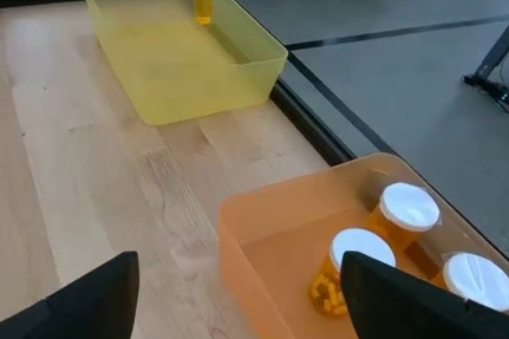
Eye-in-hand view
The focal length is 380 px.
Question: Which way must the camera pan, left or right, for the round white cap located at x=477, y=280 to arrive at the middle of the frame?
Answer: right

Question: If this photo were cut into a left photo and a right photo, which one, right or left, would the round white cap located at x=477, y=280 mostly be missing from?
Answer: left

